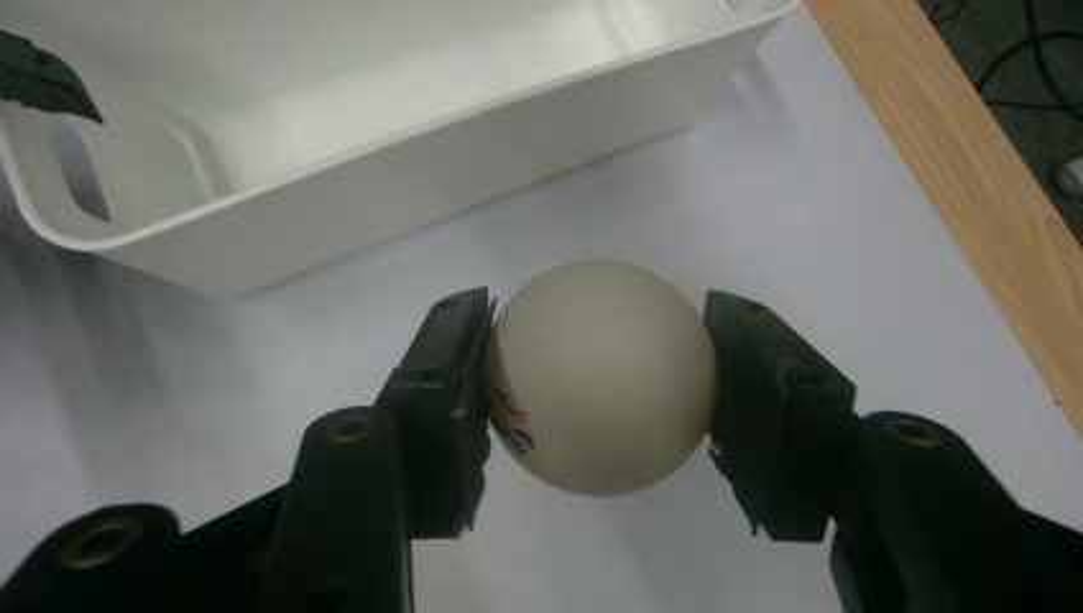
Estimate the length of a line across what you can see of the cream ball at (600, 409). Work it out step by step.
Real size ≈ 3.9 cm
Opposite edges: (600, 261), (600, 496)
Apparent size = 496 - 261 = 235 px
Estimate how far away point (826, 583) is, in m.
0.26
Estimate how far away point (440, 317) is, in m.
0.09
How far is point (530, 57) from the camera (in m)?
0.30
